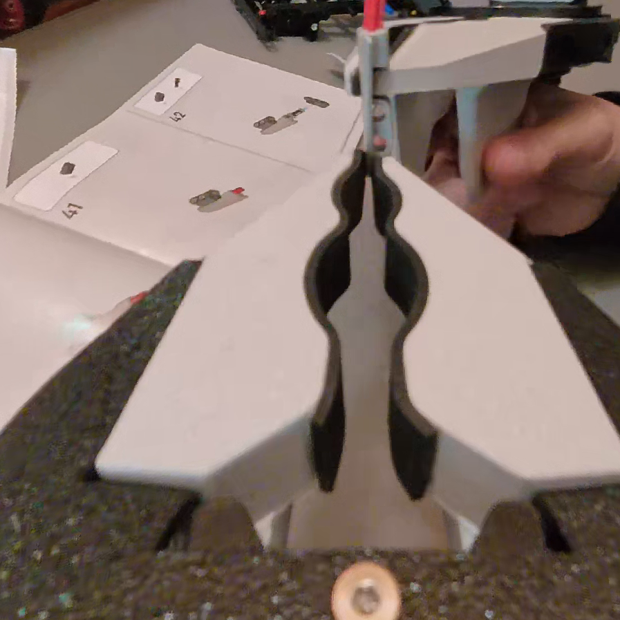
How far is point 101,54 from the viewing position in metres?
0.333

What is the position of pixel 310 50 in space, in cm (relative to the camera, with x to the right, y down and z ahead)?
(0.1, -19.3, 38.5)

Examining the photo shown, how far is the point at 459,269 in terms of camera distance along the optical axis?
0.306 ft

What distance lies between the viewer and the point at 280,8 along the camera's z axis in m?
0.373

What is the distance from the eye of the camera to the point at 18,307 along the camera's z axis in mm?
194

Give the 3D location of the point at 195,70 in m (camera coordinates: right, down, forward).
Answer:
(-0.071, -0.153, 0.340)

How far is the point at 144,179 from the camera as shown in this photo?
26.7 centimetres

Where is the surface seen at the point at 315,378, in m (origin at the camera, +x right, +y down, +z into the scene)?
(0.001, 0.008, 0.079)

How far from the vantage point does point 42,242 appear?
0.207 metres

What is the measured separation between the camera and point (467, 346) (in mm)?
81

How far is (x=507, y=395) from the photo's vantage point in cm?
7.4

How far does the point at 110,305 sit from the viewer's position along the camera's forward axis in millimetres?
197
